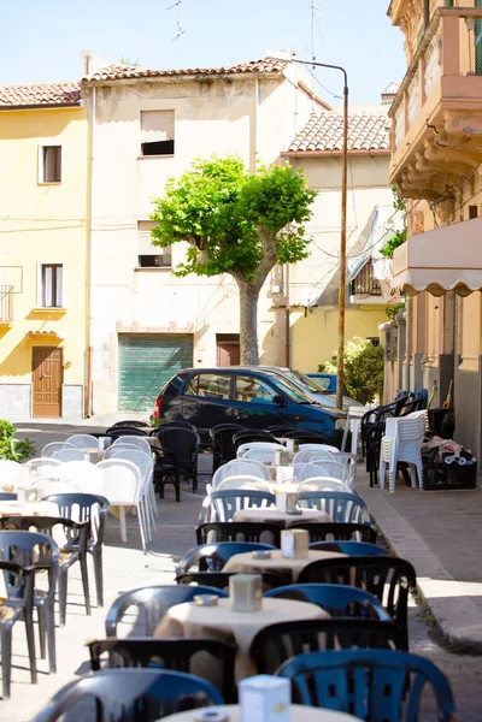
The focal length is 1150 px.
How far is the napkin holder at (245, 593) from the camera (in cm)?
554.3
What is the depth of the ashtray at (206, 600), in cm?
564.8
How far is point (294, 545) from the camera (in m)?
7.041
